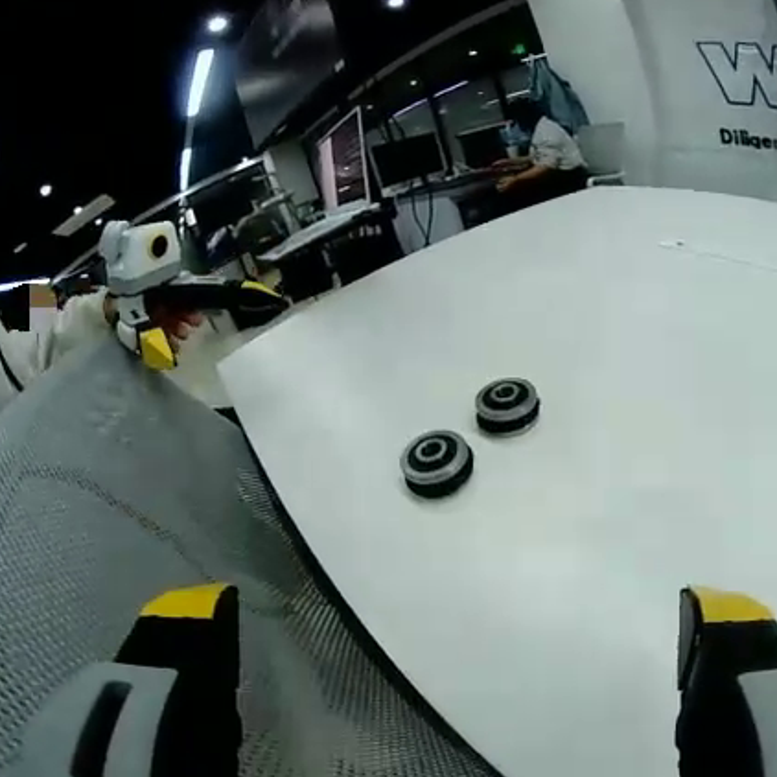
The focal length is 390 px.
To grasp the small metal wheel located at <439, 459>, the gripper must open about 4.2 cm.
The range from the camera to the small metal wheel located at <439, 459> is 22.8 cm.
